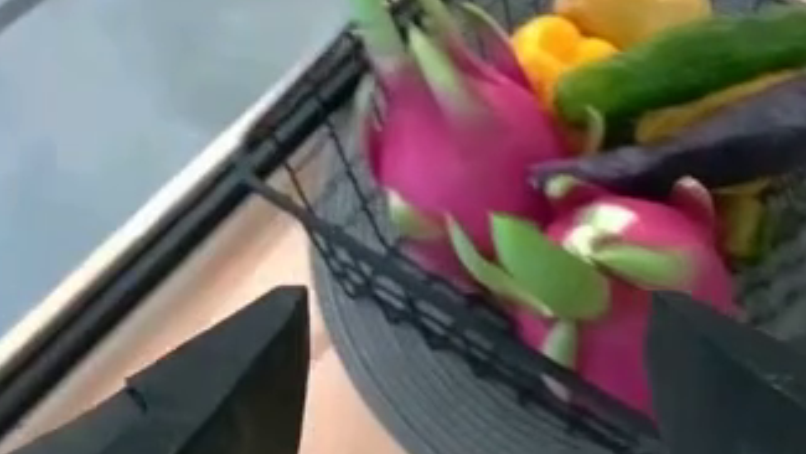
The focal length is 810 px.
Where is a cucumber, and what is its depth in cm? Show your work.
Location: (715, 53)
Endpoints: (684, 25), (706, 96)
Apparent size = √((706 - 684)² + (96 - 25)²) = 74 px
Real size ≈ 3.5 cm
Distance from the camera = focal length × real size / apparent size = 810 × 3.5 / 74 = 38.3 cm
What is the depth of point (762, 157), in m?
0.35
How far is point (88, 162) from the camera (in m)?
1.51
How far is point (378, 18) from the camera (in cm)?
33.0
